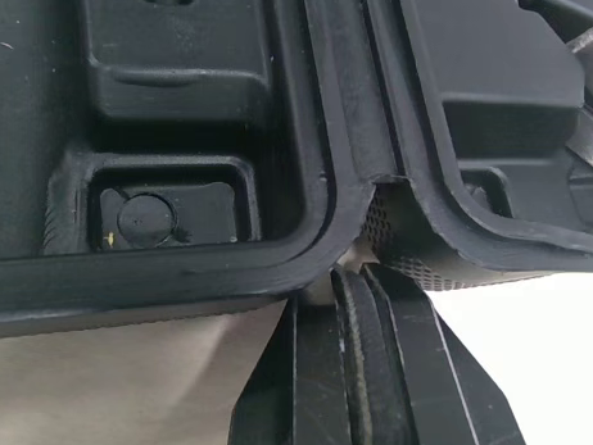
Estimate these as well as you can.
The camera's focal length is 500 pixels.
distance camera the spot at [316, 248]
In millimetres, please.
About 66 millimetres.
Could you work out the distance between the spot at [99, 144] and the spot at [365, 284]? In millimetres, please.
About 51 millimetres.
Are the camera and the spot at [66, 94] separated by more than 57 millimetres?
Yes.
Distance of the spot at [99, 144] from the lens? In millimetres, please.
About 86 millimetres.
Report the point-to-point distance between the spot at [139, 432] and the spot at [126, 232]. In millimetres, please.
About 38 millimetres.
Which one is farther, camera-wise: the spot at [126, 232] or the spot at [290, 398]?
The spot at [126, 232].
In this photo, does the spot at [139, 432] lie less than 50 millimetres from the point the shot was taken from?
No.
